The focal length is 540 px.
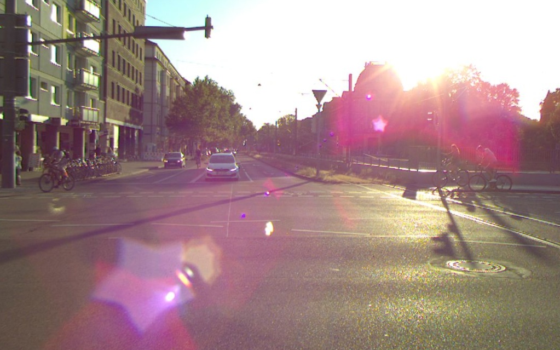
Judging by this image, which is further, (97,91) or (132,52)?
(132,52)

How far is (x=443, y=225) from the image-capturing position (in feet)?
36.2

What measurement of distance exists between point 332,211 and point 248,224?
3.14 metres

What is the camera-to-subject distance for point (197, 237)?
8938 millimetres

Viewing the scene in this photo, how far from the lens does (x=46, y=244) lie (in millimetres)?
8273

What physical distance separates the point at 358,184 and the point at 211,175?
8.75 m

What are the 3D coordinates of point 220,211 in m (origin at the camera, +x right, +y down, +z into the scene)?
(-1.38, 0.80, 12.84)

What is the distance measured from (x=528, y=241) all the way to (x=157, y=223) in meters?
6.72

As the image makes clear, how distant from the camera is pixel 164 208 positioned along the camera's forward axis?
13249mm

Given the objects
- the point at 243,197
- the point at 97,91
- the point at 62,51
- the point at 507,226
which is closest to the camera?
the point at 507,226

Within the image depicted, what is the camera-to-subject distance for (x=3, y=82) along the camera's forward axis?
22450 millimetres

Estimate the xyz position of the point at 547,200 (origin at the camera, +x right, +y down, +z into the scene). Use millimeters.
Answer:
(8333, 752, 16582)

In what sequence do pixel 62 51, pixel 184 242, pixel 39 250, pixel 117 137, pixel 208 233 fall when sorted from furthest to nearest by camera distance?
pixel 117 137 → pixel 62 51 → pixel 208 233 → pixel 184 242 → pixel 39 250

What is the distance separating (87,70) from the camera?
153 ft

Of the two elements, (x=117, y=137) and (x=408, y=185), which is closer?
(x=408, y=185)

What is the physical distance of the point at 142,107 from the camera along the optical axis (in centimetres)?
7311

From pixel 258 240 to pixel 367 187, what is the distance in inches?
542

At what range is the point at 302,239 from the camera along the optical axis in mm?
8829

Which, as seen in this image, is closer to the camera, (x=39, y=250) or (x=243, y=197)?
(x=39, y=250)

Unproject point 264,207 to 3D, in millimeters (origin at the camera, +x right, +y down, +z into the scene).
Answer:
(-372, 779, 13507)

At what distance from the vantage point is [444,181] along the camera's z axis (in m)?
24.6

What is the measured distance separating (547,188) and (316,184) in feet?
31.0

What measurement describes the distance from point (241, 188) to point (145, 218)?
31.0 ft
